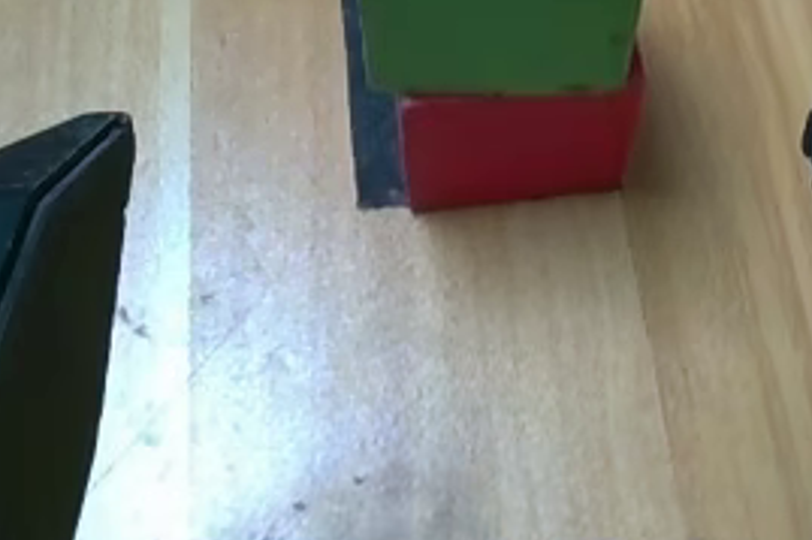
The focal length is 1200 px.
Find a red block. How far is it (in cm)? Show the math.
Location: (472, 152)
Edges: (405, 163), (633, 121)
Span in the image = sqrt((633 - 405)**2 + (163 - 121)**2) = 232 px
Actual span ~ 3.9 cm
Distance from the camera = focal length * actual span / span in the image = 1200 * 3.9 / 232 = 20.2 cm
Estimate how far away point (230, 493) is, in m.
0.195
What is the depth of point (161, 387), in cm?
20.5
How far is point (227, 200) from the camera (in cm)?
22.2
